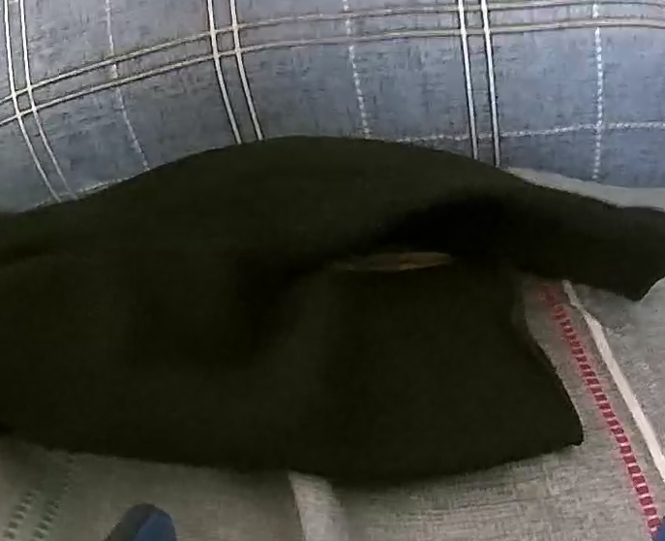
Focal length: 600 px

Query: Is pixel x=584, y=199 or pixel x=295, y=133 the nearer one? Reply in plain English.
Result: Pixel x=584, y=199 is nearer the lens.
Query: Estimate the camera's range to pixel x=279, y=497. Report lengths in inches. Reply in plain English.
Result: Somewhere near 7.0 inches.
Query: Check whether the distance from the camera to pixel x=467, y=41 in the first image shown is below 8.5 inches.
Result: No
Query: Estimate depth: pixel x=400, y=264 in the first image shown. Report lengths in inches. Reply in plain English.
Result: About 10.2 inches.
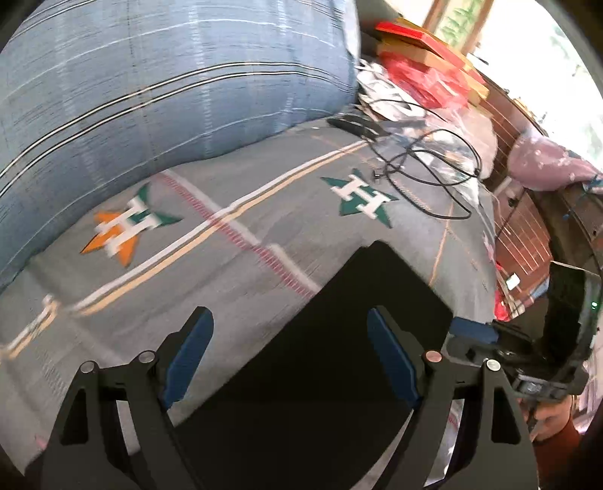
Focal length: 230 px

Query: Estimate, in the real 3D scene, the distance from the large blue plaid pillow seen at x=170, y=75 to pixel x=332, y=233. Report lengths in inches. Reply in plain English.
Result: The distance is about 9.9 inches.
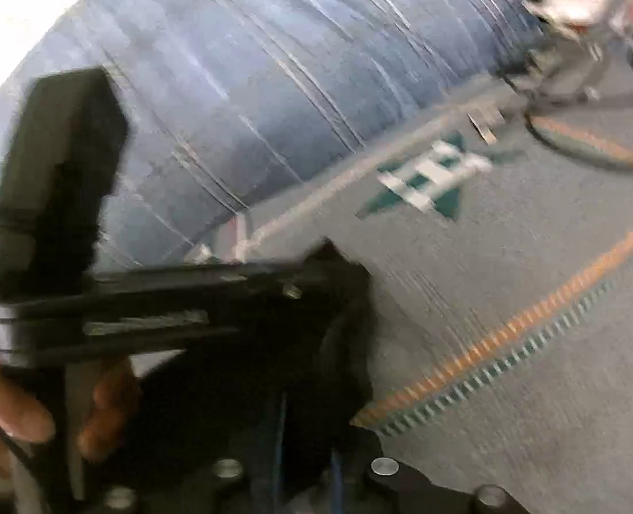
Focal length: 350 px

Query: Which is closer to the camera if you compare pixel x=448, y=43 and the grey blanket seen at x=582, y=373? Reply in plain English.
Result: The nearer one is the grey blanket seen at x=582, y=373.
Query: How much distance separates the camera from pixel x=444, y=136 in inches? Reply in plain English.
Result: I'd estimate 9.9 inches.
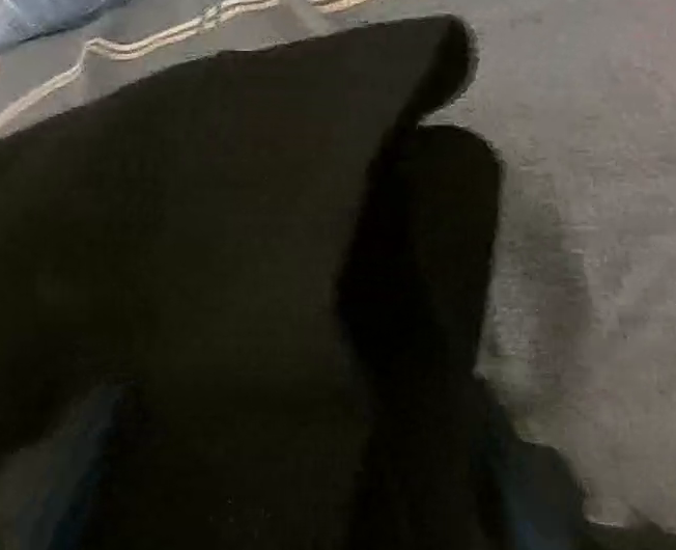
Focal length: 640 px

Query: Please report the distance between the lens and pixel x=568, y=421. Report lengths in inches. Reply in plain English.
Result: 4.6 inches, roughly.
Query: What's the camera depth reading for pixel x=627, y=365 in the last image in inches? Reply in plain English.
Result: The camera is 4.6 inches from pixel x=627, y=365 in the last image.
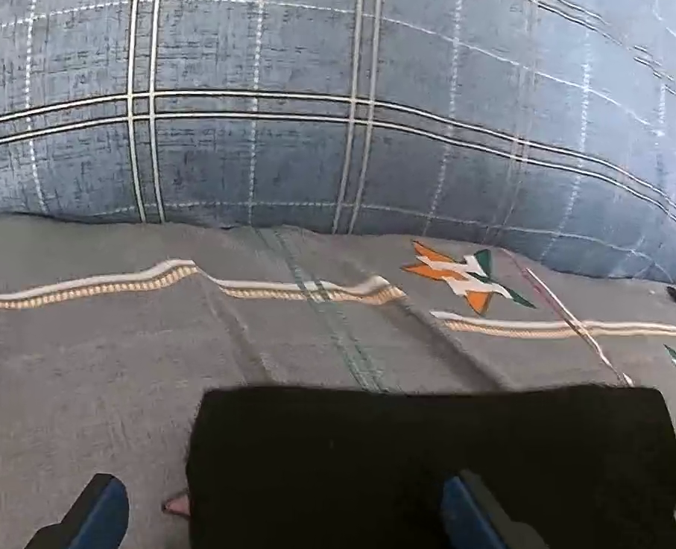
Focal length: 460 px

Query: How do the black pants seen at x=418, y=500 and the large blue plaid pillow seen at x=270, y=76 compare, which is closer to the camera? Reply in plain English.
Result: The black pants is closer.
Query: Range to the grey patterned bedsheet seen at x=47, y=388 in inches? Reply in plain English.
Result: 6.6 inches.
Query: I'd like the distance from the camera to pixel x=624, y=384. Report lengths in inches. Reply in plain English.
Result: It's roughly 11.4 inches from the lens.
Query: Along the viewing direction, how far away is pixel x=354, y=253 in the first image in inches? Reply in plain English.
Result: Its depth is about 9.5 inches.
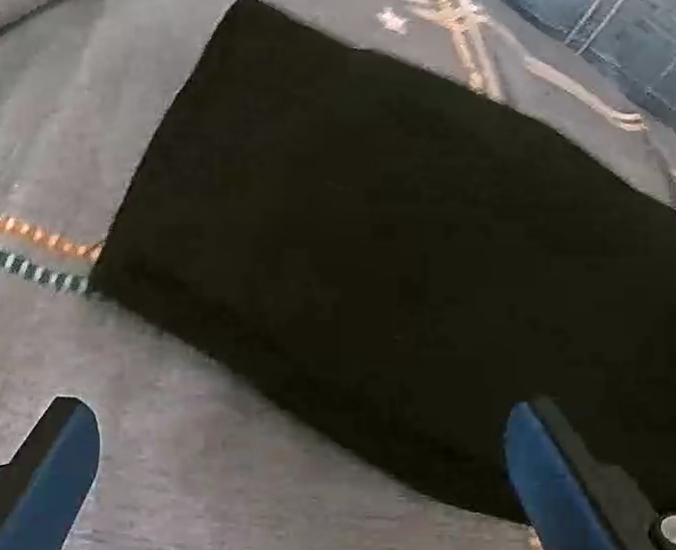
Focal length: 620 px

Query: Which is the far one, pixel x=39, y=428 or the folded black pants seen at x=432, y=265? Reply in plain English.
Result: The folded black pants seen at x=432, y=265 lies farther out.
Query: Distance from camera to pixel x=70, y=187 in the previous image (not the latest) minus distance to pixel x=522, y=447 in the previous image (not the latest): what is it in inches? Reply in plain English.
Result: The gap is 4.9 inches.
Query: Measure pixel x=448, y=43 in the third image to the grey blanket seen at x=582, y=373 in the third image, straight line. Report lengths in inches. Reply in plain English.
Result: Approximately 16.2 inches.
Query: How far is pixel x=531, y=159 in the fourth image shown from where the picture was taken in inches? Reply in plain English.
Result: It's roughly 6.0 inches from the lens.
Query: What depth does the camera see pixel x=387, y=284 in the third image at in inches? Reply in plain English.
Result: 6.6 inches.
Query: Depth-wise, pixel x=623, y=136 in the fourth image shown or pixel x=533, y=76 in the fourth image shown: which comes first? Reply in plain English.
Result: Pixel x=623, y=136 in the fourth image shown is closest.
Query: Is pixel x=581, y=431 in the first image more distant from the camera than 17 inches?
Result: No
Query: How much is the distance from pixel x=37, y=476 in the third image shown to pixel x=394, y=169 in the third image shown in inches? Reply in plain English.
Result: It comes to 11.1 inches.
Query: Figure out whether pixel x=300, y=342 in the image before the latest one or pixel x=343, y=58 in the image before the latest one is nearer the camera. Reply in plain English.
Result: Closer: pixel x=300, y=342 in the image before the latest one
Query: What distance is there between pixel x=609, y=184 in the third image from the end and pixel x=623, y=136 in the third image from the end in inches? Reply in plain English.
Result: Around 0.6 inches.
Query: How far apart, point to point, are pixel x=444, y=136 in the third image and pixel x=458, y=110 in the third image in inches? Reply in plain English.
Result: approx 2.5 inches
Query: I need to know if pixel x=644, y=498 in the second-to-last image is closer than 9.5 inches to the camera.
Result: Yes
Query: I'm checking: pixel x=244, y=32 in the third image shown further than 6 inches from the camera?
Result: Yes
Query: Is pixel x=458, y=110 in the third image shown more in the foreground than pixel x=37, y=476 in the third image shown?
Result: No
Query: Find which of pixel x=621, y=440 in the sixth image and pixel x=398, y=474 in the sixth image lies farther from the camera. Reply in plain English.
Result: Pixel x=621, y=440 in the sixth image lies farther out.
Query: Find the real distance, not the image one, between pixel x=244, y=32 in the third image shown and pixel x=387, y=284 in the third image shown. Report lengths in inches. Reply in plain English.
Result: Straight line: 13.8 inches.
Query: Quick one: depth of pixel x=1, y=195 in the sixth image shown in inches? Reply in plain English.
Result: Approximately 5.7 inches.
